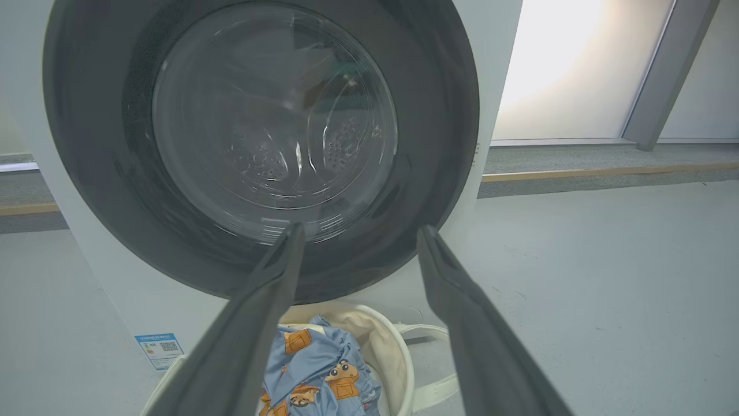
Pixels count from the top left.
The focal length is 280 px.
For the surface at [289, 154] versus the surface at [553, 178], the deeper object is the surface at [553, 178].
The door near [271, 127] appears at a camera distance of 38 cm.
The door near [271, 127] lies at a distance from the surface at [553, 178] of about 133 cm.
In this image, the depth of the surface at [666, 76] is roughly 129 cm.
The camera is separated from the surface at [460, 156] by 36 cm.
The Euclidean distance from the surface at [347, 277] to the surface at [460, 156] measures 24 cm.
